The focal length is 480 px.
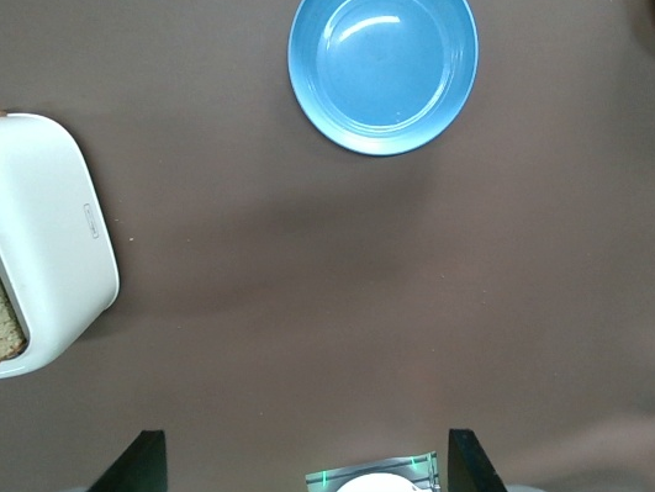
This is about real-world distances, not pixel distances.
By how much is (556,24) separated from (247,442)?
2.136 feet

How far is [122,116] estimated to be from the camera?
525 millimetres

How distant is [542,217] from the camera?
58.6 centimetres

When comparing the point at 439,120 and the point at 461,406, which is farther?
the point at 461,406

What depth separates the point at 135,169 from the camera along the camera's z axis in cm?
54.3

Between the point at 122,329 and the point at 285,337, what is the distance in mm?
204

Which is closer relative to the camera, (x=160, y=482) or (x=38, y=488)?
(x=160, y=482)

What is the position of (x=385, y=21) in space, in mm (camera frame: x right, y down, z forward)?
(61, -235, 504)

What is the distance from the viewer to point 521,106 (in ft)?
1.781

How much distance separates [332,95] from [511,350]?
412 millimetres

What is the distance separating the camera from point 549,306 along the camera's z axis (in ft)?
2.050

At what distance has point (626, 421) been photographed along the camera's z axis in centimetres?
68.9

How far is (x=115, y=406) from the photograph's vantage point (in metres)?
0.638

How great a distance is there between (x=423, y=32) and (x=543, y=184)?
23.0 centimetres

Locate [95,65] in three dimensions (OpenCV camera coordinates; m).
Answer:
(-0.243, -0.189, 0.508)

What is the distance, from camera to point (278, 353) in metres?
0.626

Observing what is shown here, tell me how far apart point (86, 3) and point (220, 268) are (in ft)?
1.014

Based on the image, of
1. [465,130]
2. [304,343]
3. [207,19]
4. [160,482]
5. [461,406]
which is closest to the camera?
[160,482]

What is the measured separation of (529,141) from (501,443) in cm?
43.8

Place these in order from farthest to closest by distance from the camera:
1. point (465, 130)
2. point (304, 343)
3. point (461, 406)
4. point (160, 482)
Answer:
point (461, 406) > point (304, 343) > point (465, 130) > point (160, 482)

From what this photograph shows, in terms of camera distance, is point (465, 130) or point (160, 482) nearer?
point (160, 482)

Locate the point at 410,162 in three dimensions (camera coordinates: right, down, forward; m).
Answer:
(0.096, -0.097, 0.556)

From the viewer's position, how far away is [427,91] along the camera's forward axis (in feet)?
1.720
